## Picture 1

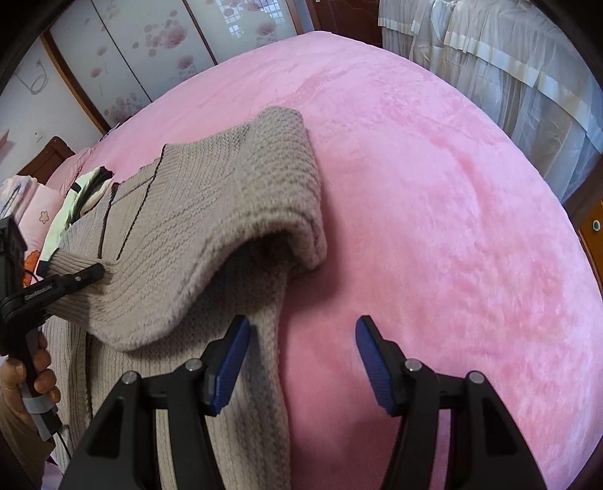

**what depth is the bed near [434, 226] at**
About 5.5 in.

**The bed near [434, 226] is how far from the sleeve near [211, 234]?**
Around 5.5 in, point to point.

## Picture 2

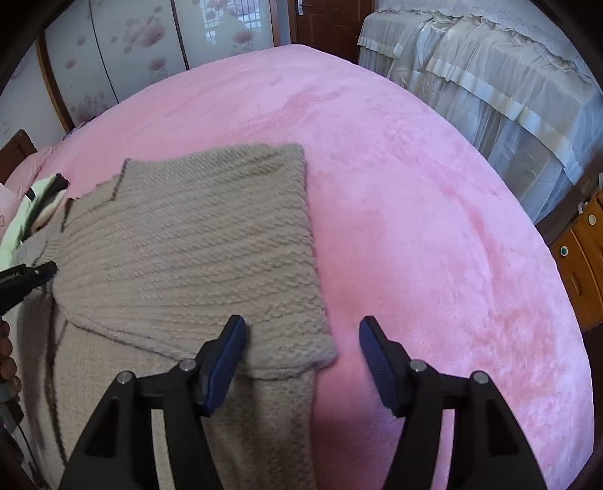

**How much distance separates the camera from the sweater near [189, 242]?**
Around 5.8 in.

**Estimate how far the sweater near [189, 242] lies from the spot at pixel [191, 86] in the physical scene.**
It comes to 27.1 in.

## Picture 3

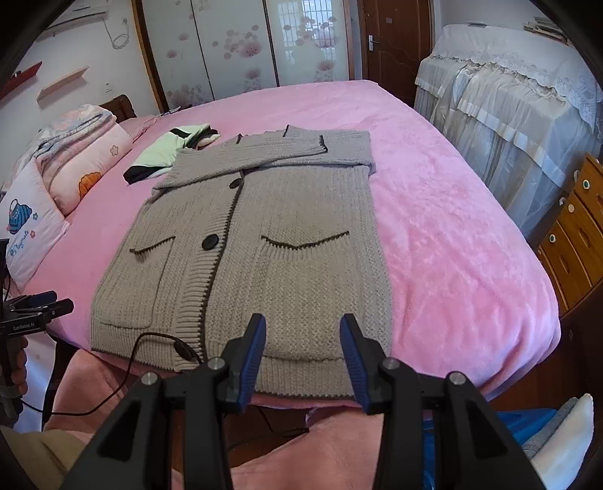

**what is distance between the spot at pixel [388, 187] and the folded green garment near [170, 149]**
It's about 27.3 in.

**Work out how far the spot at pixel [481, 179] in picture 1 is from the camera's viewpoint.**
That's 5.8 in.

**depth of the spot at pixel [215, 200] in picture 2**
Depth: 6.5 in.

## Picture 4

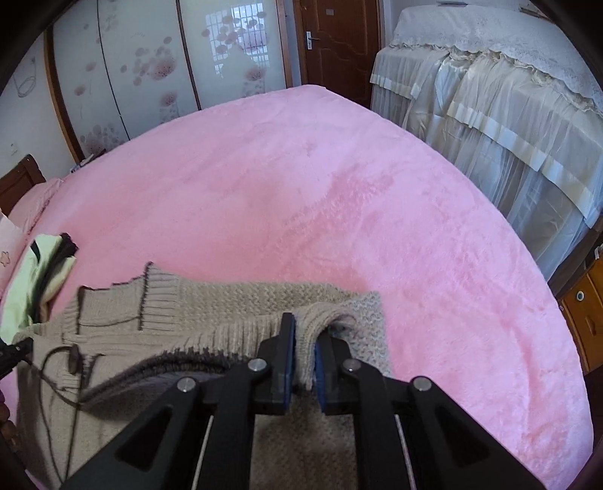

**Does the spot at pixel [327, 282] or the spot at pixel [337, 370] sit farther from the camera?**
the spot at pixel [327, 282]

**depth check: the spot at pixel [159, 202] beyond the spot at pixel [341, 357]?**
yes

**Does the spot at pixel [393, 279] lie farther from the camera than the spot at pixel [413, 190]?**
no

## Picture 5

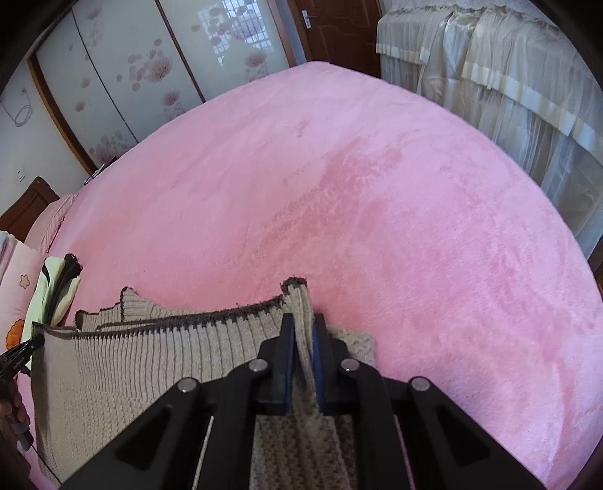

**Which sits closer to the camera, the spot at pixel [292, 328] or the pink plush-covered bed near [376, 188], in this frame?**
the spot at pixel [292, 328]

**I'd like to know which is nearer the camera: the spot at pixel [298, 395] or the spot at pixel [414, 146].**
The spot at pixel [298, 395], it seems.

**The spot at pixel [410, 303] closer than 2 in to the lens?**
no

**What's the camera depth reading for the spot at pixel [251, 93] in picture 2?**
13.7 in, roughly.

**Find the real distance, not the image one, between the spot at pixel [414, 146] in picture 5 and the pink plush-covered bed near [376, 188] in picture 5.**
Best guess: 3.5 in.

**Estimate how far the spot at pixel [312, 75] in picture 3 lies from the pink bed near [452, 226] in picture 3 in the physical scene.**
It's about 85.5 in.

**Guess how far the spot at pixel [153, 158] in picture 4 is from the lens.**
Looks like 20.7 in.

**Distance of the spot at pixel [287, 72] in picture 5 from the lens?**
Approximately 28.7 in.

